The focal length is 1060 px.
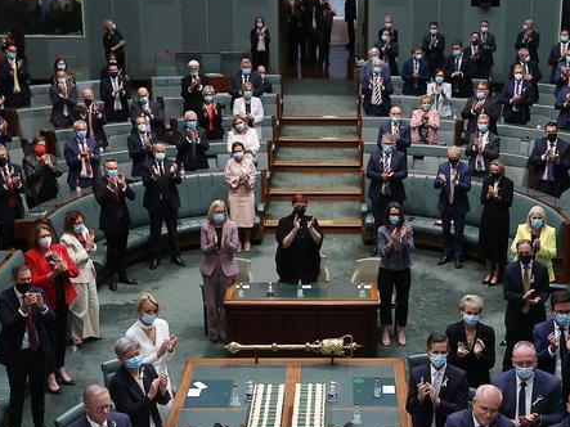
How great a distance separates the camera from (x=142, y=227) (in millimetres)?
16380

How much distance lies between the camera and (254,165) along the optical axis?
52.7ft

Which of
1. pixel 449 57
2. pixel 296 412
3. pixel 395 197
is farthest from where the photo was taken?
pixel 449 57

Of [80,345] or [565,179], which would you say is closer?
[80,345]

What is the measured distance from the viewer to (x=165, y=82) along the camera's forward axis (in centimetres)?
2305

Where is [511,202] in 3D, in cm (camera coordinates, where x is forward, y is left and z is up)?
(1463, -312, 15)

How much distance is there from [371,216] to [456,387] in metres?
8.11

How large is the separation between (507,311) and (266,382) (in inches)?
123

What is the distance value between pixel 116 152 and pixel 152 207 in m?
3.16

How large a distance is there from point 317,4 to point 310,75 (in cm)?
197

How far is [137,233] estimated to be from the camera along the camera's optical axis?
16093mm

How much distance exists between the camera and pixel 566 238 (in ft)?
44.9

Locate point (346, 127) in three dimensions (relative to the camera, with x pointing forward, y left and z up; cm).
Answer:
(2109, -122, 168)

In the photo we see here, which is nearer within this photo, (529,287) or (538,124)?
(529,287)

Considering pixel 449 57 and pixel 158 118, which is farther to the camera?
pixel 449 57

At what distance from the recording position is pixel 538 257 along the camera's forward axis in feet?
40.5

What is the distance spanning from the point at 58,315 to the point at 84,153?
429 cm

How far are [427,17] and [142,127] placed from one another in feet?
37.0

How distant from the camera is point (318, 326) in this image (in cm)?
1229

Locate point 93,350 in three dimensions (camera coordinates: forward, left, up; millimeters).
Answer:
(12985, 2363, -1690)

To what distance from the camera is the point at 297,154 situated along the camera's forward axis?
783 inches

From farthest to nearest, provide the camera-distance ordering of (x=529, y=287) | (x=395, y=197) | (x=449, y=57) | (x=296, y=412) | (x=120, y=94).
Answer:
1. (x=449, y=57)
2. (x=120, y=94)
3. (x=395, y=197)
4. (x=529, y=287)
5. (x=296, y=412)

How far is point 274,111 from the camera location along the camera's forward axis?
20.7 metres
